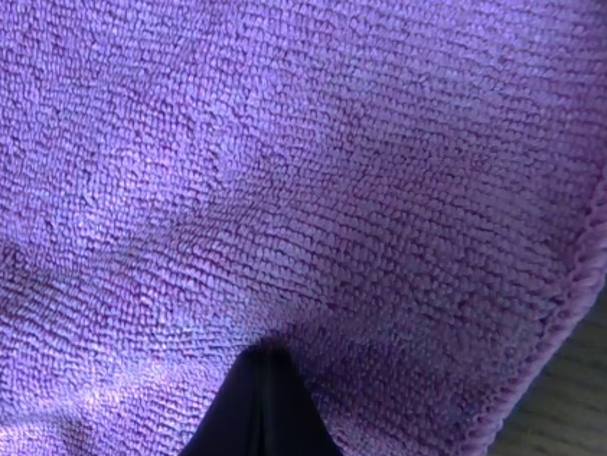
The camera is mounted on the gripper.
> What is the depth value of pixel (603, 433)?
93 millimetres from the camera.
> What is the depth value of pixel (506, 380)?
89 millimetres from the camera.
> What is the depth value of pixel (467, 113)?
84 millimetres from the camera.
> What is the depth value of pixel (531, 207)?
85 millimetres from the camera.
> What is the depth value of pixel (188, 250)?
93 millimetres from the camera.
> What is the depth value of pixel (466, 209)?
86 millimetres from the camera.
